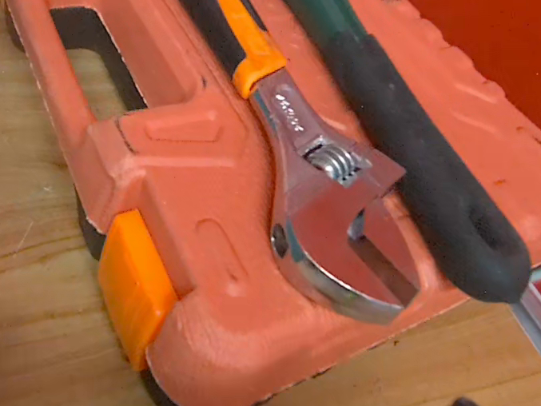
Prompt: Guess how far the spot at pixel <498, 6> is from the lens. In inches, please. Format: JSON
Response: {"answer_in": 13.0}

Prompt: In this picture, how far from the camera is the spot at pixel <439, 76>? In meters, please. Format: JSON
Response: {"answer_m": 0.243}

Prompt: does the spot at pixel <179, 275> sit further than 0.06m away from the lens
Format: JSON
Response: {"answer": true}

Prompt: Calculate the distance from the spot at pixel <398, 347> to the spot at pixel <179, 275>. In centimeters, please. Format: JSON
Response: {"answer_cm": 11.0}

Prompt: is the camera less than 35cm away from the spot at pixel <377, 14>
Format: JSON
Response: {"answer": true}

